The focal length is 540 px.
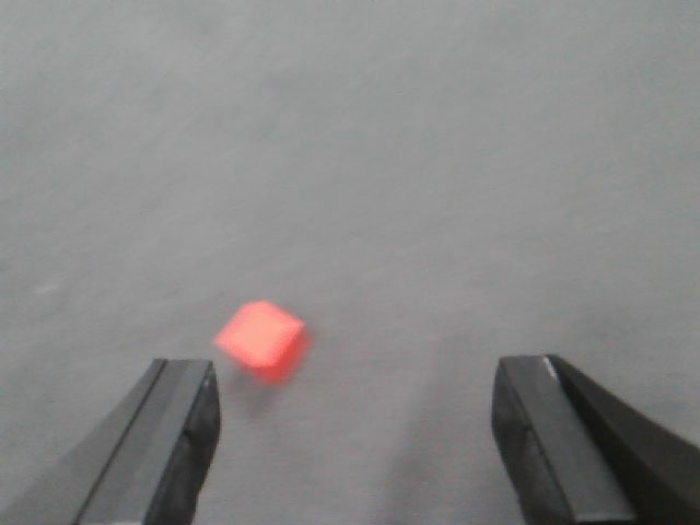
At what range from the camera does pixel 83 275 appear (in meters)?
0.425

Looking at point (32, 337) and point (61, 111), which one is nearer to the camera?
point (32, 337)

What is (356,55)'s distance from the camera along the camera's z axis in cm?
55.5

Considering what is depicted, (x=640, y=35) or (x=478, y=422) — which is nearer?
(x=478, y=422)

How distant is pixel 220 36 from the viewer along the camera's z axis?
0.590 m

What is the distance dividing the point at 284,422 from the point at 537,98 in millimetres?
358

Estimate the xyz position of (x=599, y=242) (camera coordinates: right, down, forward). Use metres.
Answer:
(0.186, -0.002, 0.405)

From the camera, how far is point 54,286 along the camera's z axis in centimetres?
42.1

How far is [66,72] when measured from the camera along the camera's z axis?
573 mm

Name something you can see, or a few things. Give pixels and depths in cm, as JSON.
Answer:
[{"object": "block", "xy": [260, 339], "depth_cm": 34.1}]

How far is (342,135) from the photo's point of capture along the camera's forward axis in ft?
1.613

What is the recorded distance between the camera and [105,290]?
41.5 cm

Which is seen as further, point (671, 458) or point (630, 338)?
point (630, 338)

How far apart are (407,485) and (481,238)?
0.187 m

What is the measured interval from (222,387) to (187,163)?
0.711 ft

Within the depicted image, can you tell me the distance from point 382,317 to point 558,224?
0.511ft

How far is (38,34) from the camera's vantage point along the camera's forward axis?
2.027 ft

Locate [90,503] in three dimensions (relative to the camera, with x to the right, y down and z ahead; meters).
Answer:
(-0.032, 0.033, 0.069)
